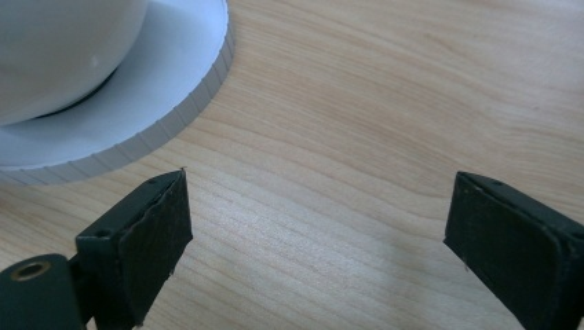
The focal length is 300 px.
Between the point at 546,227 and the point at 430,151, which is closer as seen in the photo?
the point at 546,227

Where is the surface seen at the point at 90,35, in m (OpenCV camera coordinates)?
(-0.074, -0.048, 0.109)

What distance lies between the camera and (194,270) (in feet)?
0.386

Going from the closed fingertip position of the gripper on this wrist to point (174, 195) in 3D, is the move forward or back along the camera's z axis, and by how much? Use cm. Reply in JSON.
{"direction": "back", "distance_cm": 3.1}

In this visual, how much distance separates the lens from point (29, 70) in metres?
0.101

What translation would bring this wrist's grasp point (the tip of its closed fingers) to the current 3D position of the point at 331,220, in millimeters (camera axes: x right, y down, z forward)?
(8, 17, 12)

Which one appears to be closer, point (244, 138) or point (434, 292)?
point (434, 292)

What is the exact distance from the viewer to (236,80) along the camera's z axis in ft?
0.530

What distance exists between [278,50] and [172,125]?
74mm

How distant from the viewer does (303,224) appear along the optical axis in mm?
124

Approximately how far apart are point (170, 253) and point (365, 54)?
143 millimetres

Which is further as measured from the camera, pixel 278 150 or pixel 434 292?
pixel 278 150

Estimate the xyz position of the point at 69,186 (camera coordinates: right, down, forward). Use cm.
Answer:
(-10.2, 1.0, 13.7)

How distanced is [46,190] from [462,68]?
0.215 metres

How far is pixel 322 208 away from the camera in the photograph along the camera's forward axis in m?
0.127

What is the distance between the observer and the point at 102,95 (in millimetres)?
143

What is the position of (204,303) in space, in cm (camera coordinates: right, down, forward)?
(-3.3, 5.2, 11.2)

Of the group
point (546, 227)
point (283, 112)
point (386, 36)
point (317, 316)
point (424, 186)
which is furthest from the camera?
point (386, 36)

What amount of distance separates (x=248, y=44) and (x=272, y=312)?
141 millimetres

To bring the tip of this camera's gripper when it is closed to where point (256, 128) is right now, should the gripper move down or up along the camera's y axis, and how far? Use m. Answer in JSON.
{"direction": "up", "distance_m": 0.024}

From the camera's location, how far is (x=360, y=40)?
17.2 cm

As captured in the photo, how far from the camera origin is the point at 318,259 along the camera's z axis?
4.63 inches

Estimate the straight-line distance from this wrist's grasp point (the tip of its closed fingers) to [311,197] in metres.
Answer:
0.019

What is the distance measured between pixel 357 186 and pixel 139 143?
0.327 feet

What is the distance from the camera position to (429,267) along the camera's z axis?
0.115 meters

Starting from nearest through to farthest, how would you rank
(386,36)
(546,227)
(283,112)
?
1. (546,227)
2. (283,112)
3. (386,36)

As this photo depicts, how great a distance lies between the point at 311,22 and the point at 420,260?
0.144m
